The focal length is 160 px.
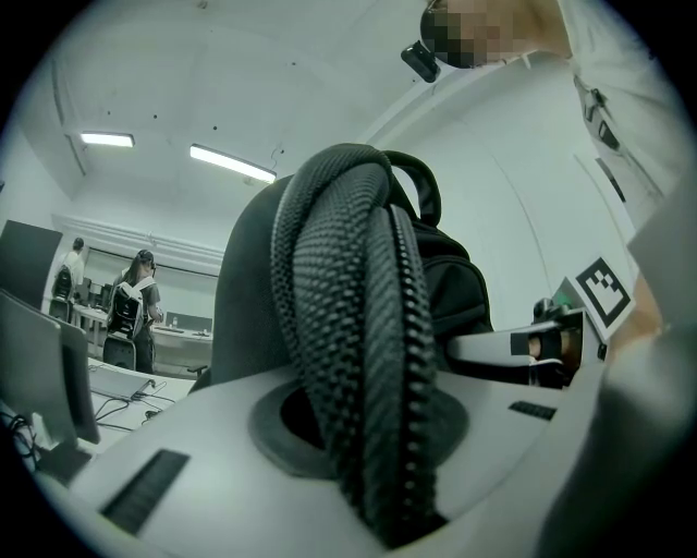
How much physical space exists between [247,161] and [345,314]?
241.8 centimetres

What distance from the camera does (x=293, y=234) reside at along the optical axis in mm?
79

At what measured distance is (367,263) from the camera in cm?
6.8

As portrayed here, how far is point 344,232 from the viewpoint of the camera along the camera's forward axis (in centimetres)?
7.1

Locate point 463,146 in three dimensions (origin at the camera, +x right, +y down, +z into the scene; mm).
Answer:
(914, -1068, 970)

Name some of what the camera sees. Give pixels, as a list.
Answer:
- padded mesh strap (350, 326)

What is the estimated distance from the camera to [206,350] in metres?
1.982

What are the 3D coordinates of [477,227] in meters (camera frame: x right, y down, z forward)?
(0.813, -0.324, 0.883)

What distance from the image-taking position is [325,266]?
0.220 feet

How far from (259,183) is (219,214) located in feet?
2.967

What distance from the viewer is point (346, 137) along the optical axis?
1.822 m

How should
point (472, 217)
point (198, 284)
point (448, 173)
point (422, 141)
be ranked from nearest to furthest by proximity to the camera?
point (472, 217), point (448, 173), point (422, 141), point (198, 284)

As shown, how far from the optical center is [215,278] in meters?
2.509

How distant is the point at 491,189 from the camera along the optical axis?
0.810 meters

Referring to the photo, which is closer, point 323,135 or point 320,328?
point 320,328

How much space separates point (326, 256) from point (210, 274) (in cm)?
348.3

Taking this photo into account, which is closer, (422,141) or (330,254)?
(330,254)

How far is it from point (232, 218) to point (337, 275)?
10.395 ft
